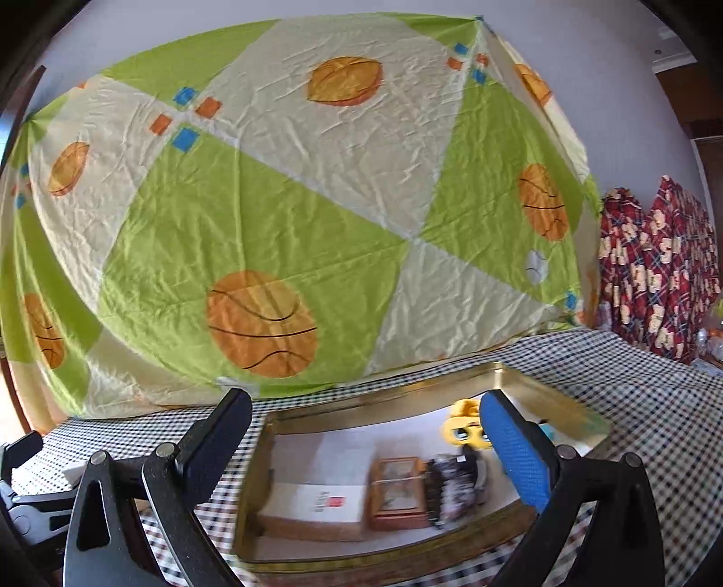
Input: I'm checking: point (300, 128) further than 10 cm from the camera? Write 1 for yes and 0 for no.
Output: 1
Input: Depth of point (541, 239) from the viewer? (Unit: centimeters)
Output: 44.2
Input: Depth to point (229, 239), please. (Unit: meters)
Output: 0.340
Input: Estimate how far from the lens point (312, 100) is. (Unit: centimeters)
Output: 33.7
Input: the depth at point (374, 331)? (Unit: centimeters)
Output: 40.1
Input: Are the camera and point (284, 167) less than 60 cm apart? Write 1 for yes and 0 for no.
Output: 1
